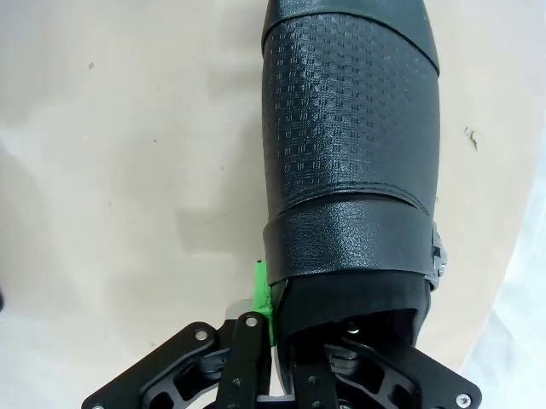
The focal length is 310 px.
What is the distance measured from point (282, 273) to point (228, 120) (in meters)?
0.10

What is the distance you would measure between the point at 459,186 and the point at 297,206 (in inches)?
5.43

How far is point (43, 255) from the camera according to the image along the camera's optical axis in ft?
0.62

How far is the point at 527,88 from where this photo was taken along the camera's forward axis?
0.486 ft

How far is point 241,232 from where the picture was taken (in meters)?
0.18

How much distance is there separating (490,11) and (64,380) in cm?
50.5

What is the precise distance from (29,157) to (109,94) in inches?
3.06

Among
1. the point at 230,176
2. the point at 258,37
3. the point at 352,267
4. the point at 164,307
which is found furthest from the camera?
the point at 164,307

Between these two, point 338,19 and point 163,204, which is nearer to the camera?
point 338,19

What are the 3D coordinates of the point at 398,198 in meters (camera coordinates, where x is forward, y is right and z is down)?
(0.097, 0.041, -0.005)

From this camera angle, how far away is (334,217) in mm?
92

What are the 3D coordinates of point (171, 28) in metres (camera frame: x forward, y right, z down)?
(0.134, -0.053, -0.095)

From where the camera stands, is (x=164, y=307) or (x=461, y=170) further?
(x=164, y=307)

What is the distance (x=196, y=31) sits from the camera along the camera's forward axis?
13.6 cm

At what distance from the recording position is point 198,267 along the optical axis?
0.19 metres

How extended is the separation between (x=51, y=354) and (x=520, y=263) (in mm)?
1498

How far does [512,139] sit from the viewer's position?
0.16 m

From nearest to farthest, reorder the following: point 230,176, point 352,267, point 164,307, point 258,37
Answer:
point 352,267 → point 258,37 → point 230,176 → point 164,307

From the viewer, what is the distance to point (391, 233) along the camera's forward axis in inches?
3.55

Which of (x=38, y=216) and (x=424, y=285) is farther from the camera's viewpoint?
(x=38, y=216)

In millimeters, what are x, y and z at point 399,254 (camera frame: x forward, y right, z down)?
(88, 38, 13)

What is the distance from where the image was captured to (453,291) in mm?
211

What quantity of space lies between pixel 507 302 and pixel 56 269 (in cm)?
154.2
